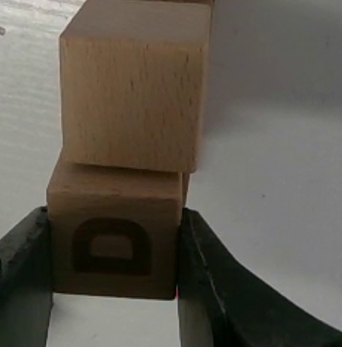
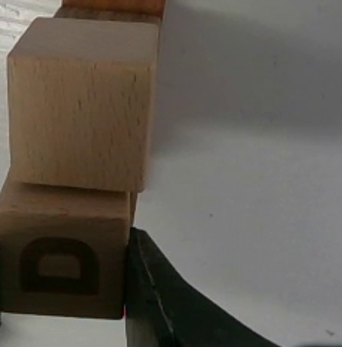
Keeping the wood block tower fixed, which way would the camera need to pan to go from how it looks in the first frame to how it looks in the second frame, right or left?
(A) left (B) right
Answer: B
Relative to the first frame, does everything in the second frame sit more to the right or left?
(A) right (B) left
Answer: B
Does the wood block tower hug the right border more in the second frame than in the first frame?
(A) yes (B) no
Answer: B
